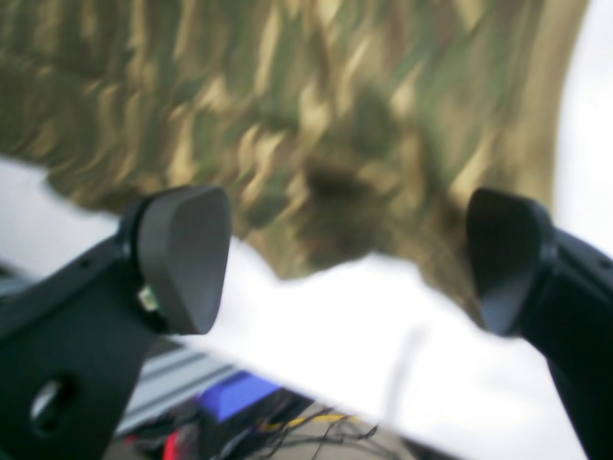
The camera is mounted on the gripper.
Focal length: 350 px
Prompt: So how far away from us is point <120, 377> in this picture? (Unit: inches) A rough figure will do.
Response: 3 inches.

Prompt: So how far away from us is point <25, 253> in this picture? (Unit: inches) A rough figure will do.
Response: 16 inches.

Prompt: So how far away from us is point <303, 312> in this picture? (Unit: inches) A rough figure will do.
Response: 8 inches.

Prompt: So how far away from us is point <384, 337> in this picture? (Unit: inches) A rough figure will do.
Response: 7 inches.

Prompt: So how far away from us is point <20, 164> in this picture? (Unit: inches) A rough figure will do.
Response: 16 inches.

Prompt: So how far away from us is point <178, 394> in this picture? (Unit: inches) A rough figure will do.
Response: 15 inches.

